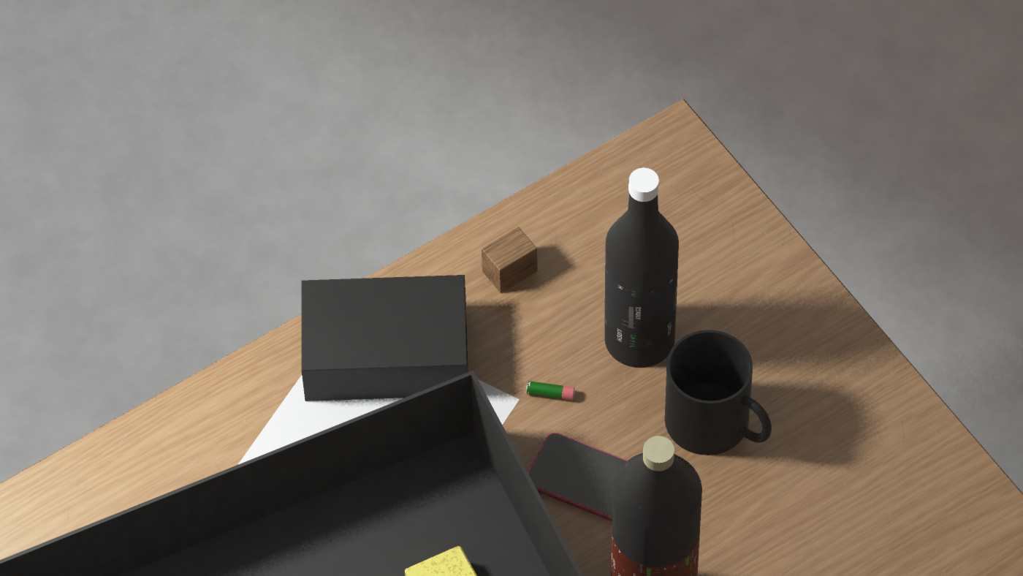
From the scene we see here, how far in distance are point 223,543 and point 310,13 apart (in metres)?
1.357

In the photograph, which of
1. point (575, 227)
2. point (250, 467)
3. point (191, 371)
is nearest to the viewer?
point (250, 467)

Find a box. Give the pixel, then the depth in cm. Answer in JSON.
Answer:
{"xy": [381, 335], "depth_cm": 395.9}

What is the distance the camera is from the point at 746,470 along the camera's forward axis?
3937 mm

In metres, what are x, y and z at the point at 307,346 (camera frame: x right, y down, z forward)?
(-0.216, 0.061, 3.953)

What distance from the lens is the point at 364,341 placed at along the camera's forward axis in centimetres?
395.5

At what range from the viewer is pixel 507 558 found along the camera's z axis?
152.75 inches

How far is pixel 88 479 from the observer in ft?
12.936

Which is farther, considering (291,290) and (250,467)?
(291,290)

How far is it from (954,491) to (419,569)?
57.1cm

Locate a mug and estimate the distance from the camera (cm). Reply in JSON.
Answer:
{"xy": [711, 394], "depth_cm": 398.3}

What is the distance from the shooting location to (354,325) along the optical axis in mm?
3966

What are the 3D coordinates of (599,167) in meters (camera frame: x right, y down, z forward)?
(0.098, -0.133, 4.148)

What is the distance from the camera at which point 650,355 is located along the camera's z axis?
3989 millimetres

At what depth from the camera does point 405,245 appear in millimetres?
4884

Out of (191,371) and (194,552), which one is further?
(191,371)

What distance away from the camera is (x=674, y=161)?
4151 mm

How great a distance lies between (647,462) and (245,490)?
482mm

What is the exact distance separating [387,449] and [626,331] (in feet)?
0.928
